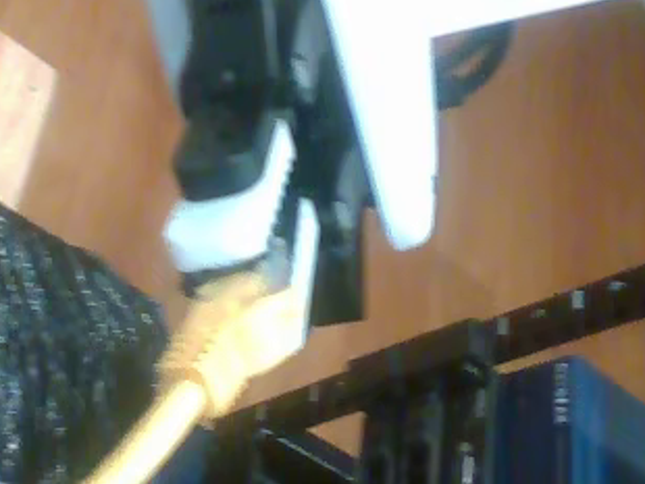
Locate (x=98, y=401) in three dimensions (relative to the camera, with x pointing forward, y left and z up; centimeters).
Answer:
(66.1, 11.7, -8.4)

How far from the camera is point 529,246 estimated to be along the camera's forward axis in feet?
8.737

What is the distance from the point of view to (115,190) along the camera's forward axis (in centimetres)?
194.9

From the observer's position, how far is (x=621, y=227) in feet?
9.787

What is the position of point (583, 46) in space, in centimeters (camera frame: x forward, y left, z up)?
(311.1, -63.1, 47.4)

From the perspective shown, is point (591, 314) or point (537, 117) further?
point (537, 117)

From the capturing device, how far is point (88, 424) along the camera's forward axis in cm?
65.1

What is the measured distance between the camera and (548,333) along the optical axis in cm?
63.5

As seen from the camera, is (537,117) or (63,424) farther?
(537,117)

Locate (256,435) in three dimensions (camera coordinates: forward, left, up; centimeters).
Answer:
(76.8, 4.0, -11.8)

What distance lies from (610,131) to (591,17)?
31.4 cm

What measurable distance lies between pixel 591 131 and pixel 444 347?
246.2 cm

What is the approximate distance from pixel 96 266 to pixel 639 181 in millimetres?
2602

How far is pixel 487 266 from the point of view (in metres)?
2.529

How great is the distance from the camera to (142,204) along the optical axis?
198.3cm

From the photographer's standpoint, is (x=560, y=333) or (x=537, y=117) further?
(x=537, y=117)

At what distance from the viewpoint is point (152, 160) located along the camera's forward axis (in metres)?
2.028

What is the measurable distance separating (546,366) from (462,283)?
6.042 feet

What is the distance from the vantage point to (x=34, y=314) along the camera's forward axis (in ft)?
2.114

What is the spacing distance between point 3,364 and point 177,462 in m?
0.169
